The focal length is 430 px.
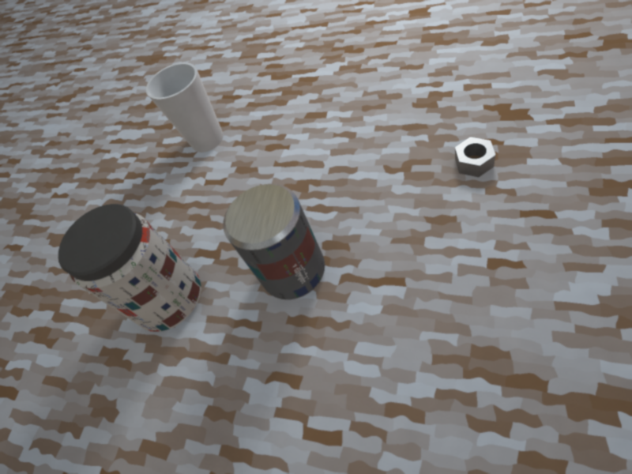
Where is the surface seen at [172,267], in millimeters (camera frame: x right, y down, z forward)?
(-145, 31, 438)

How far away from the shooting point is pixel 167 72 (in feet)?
1.912

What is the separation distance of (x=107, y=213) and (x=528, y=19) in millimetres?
616

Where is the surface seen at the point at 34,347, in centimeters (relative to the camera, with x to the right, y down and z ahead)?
(-33.2, 13.0, 51.0)

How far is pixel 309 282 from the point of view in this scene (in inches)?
17.48

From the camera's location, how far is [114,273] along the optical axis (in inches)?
15.19

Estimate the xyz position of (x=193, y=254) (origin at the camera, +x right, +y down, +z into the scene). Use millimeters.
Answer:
(-150, 22, 529)

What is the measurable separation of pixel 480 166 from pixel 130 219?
365 millimetres

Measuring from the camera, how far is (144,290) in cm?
41.3

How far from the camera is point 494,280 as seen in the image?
0.420 metres

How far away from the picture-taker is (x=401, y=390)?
0.385 metres

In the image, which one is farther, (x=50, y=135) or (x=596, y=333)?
(x=50, y=135)

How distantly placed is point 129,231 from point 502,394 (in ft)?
1.155

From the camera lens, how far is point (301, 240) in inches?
15.68

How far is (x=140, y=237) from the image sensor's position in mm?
397

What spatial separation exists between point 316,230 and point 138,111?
1.402 feet

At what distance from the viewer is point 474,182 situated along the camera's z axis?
48.8cm

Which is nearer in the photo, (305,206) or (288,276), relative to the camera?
(288,276)

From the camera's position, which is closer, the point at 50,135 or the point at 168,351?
the point at 168,351

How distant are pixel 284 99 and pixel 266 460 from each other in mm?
486

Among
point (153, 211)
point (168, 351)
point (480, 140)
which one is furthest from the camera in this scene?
point (153, 211)

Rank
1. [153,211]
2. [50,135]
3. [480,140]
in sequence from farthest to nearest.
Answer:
[50,135], [153,211], [480,140]

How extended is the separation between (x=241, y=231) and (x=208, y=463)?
0.211 m
